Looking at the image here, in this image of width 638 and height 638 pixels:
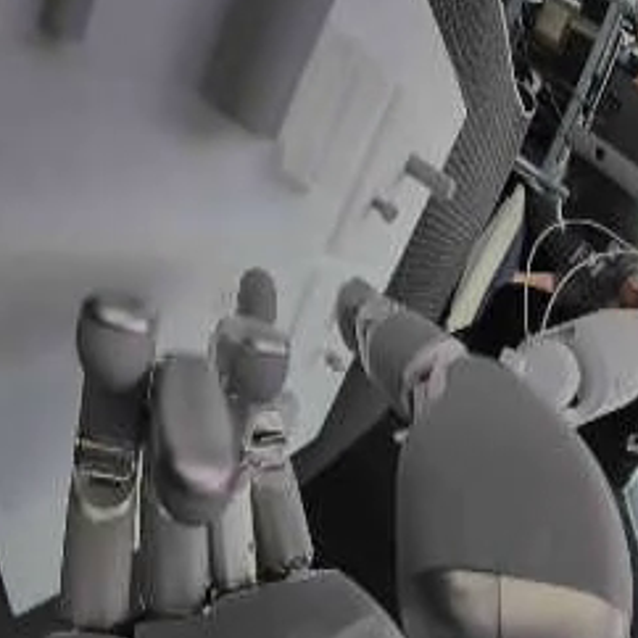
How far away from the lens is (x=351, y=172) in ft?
0.783

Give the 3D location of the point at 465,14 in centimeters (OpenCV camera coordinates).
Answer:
(12.6, -21.5, 25.5)

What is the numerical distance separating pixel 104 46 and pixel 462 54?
307 millimetres

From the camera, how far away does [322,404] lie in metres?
0.431

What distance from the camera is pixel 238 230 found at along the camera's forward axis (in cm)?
18.6

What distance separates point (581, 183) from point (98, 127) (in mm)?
1446

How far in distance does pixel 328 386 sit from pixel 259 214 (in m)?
0.247

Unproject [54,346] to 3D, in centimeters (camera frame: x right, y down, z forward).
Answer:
(-11.2, 0.7, 12.4)

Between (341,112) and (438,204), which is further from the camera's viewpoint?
(438,204)

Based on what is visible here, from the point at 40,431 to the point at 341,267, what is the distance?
0.764ft

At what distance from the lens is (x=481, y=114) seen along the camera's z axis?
391mm

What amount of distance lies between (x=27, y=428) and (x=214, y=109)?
0.464ft

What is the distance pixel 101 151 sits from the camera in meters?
0.111

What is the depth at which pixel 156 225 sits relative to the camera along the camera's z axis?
144mm

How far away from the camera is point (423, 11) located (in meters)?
0.209

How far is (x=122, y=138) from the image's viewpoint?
4.53 inches

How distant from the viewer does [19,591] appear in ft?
0.490

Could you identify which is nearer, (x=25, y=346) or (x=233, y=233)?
(x=25, y=346)

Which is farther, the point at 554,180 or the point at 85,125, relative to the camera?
the point at 554,180

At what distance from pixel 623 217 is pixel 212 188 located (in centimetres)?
138.2

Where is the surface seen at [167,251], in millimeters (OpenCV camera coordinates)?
(-70, -26, 154)

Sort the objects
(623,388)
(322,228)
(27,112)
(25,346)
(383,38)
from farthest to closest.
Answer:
(623,388), (322,228), (383,38), (25,346), (27,112)

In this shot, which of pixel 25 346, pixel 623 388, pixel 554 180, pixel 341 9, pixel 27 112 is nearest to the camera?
pixel 27 112
